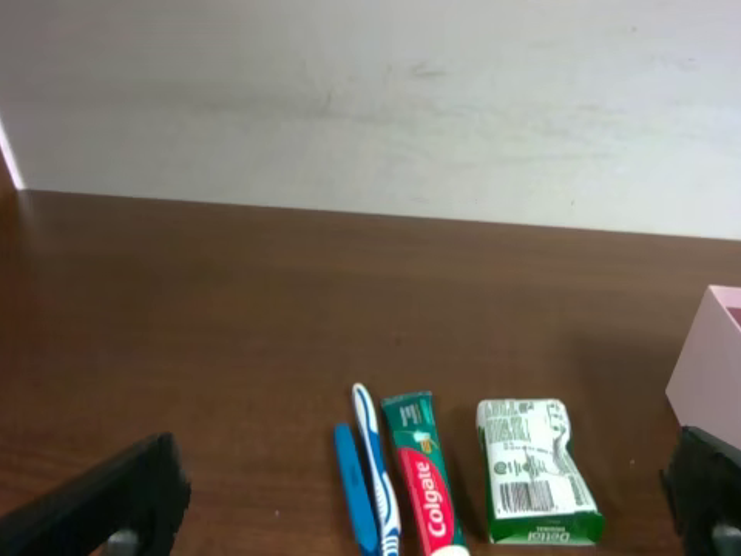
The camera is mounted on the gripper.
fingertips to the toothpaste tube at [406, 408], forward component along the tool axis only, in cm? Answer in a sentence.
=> Counting only the direction the gripper points, the toothpaste tube at [406, 408] is ahead of the jaw tips by 18.7 cm.
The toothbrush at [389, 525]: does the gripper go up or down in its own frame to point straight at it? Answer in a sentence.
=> For pointing at the toothbrush at [389, 525], the required vertical shift in gripper coordinates is down.
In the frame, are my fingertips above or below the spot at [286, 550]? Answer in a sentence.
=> The fingertips appear above the spot at [286, 550] in the frame.
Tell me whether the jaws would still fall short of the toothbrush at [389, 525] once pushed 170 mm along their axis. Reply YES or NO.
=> NO
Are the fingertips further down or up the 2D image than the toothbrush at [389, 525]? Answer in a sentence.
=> In the 2D image, the fingertips appear further up.
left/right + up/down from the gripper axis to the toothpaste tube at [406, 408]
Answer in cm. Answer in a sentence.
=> The alignment correction needed for the toothpaste tube at [406, 408] in the gripper's own frame is 1.6 cm left and 14.8 cm down.
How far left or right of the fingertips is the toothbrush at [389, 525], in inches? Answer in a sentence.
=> With respect to the gripper tips, the lateral displacement of the toothbrush at [389, 525] is 0.8 in left.
